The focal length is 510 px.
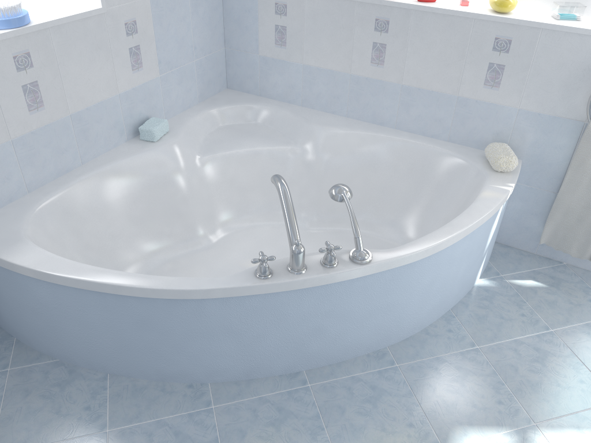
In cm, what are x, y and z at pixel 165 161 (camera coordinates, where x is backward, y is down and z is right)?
(-223, -26, -57)

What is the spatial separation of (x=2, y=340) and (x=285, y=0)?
186cm

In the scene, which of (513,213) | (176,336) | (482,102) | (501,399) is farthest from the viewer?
(513,213)

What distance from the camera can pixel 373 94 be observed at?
240cm

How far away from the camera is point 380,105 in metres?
2.41

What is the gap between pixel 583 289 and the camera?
2208mm

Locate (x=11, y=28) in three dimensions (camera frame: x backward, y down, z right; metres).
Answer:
(-1.66, -0.63, -0.92)

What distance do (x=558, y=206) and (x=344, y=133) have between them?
98 centimetres

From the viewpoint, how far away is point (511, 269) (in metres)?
2.31

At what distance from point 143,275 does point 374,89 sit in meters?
1.41

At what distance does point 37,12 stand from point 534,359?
2204mm

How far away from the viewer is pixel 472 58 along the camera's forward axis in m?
2.10

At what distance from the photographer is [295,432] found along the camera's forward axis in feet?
5.32

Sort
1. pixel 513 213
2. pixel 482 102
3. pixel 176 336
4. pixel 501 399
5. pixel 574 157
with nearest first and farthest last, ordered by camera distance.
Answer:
1. pixel 176 336
2. pixel 501 399
3. pixel 574 157
4. pixel 482 102
5. pixel 513 213

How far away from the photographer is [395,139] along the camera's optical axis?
7.77 feet

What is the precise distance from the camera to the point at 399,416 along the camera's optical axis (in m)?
1.68

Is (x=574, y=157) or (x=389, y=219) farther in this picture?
(x=389, y=219)

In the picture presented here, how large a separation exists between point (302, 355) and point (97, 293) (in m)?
0.70

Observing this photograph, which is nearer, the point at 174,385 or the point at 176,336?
the point at 176,336

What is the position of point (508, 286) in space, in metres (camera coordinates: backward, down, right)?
(-2.21, 0.28, 0.92)

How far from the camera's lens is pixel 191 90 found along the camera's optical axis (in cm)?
254

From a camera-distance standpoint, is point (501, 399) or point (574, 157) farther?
point (574, 157)

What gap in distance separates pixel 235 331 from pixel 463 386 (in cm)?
82
